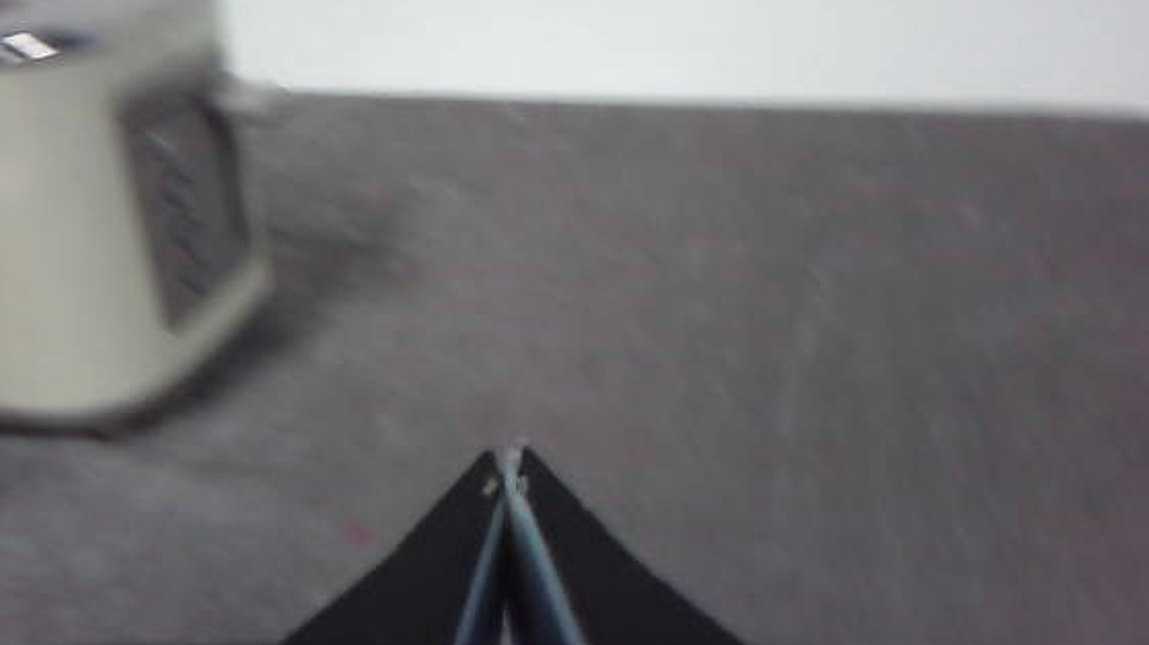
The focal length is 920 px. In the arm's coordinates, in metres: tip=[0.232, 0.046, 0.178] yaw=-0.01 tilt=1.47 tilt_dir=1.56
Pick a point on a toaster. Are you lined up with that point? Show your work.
Toaster: at (50, 237)
Where the gripper would land, going straight down: below the image
Gap right in the image ≈ -0.172 m
Gap up in the image ≈ 0.227 m
Image right, in the arm's axes = (cos(yaw), sin(yaw)) = (cos(-0.01), sin(-0.01)) = (1.000, -0.010)
Image up, in the arm's axes = (-sin(yaw), cos(yaw)) = (0.010, 1.000)
Move = gap right · image right + gap up · image up = -0.172 · (1.000, -0.010) + 0.227 · (0.010, 1.000) = (-0.170, 0.229) m
Target = tip + move = (0.232, 0.046) + (-0.170, 0.229) = (0.062, 0.275) m
Length of the move = √((-0.170)² + 0.229²) = 0.285 m
Lined up (within 0.02 m)? 0.285 ≥ 0.02, so no
